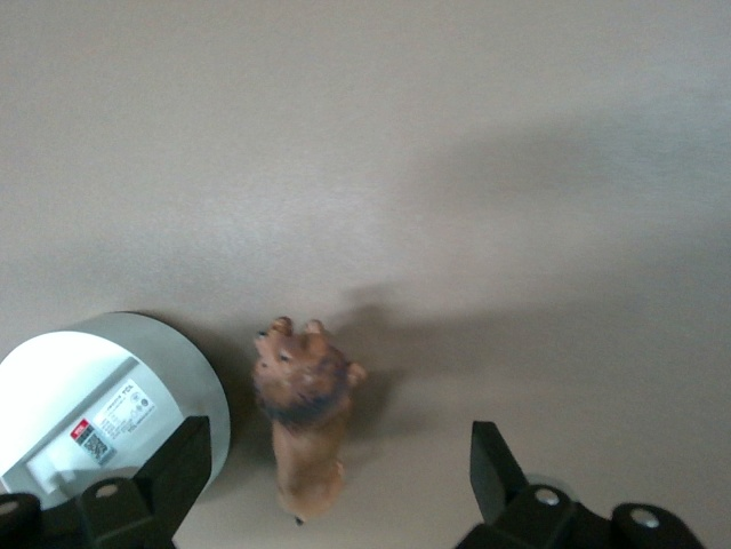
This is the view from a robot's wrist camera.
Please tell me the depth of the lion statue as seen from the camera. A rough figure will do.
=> About 6 in.
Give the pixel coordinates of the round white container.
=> (103,400)
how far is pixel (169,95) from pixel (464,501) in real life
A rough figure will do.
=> Roughly 10 in.
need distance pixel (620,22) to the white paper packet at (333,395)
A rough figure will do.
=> I can't spot any white paper packet.
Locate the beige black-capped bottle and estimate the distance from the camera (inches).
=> I don't see a beige black-capped bottle.
